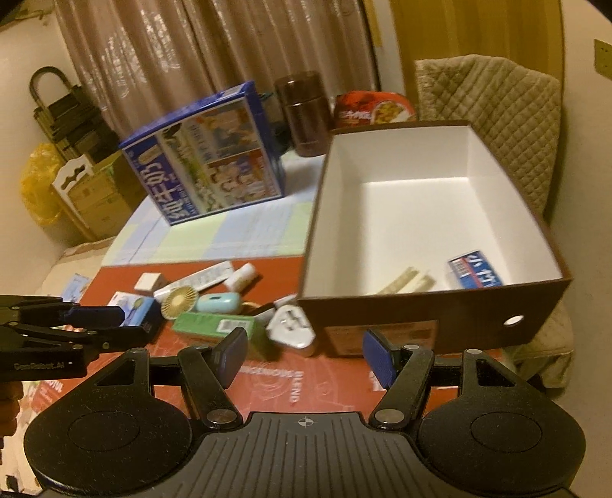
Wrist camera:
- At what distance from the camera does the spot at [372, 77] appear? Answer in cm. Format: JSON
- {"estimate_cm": 120.3}
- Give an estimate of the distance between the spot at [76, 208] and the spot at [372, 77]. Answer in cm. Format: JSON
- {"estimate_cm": 171.2}
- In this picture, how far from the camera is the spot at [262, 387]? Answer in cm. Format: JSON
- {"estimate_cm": 30.5}
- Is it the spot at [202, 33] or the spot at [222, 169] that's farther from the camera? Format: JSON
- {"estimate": "spot at [202, 33]"}
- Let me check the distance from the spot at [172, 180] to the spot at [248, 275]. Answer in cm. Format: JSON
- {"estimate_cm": 27.6}
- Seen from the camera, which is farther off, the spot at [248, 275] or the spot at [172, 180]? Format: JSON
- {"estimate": "spot at [172, 180]"}
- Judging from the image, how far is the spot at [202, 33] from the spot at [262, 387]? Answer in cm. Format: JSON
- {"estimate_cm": 158.6}
